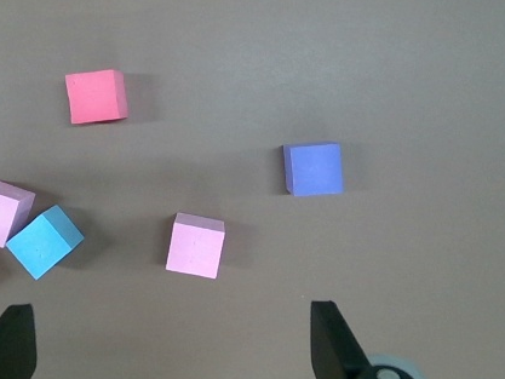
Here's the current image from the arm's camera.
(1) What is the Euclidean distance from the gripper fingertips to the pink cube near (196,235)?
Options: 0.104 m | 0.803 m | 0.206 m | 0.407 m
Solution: 0.407 m
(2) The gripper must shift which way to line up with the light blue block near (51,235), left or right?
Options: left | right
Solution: left
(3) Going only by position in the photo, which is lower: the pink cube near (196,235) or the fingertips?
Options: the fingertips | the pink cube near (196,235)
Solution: the fingertips
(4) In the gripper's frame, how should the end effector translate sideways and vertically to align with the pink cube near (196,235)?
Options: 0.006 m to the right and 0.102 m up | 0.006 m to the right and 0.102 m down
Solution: 0.006 m to the right and 0.102 m down
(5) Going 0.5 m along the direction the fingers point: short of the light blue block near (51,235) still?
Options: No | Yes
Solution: No
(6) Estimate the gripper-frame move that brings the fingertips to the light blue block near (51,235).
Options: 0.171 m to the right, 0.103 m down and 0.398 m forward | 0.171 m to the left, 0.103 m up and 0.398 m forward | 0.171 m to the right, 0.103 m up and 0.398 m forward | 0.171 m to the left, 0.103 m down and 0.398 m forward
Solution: 0.171 m to the left, 0.103 m down and 0.398 m forward
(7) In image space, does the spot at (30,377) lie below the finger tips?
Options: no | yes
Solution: yes
